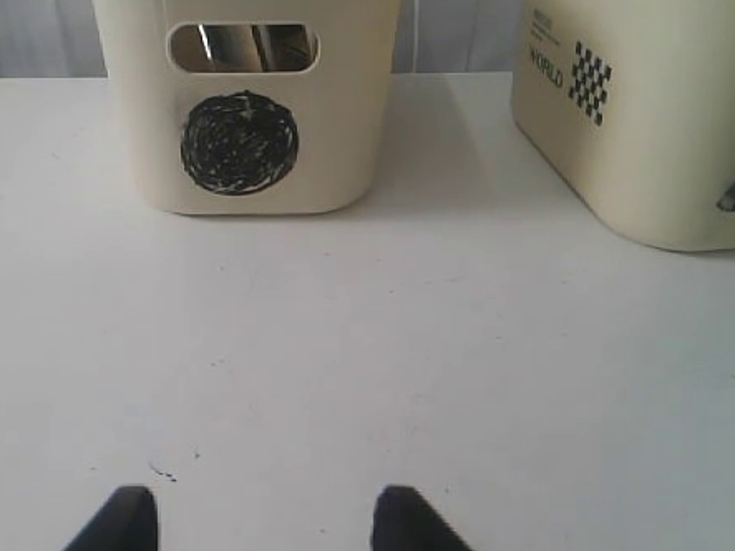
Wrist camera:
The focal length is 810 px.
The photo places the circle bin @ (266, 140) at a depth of 0.46 metres.
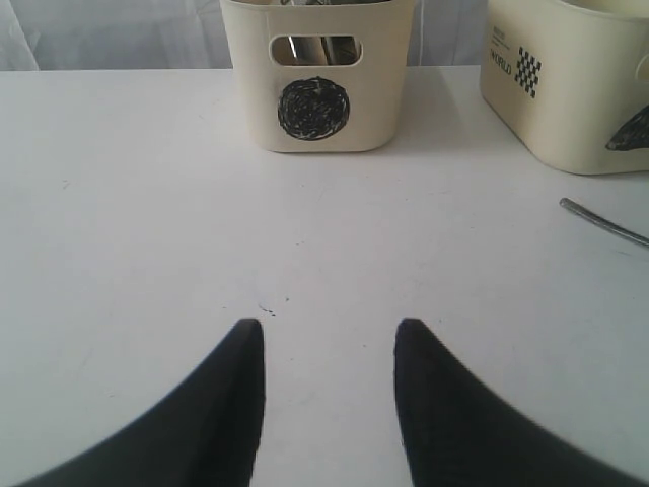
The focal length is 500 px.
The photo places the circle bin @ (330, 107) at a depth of 0.46 metres.
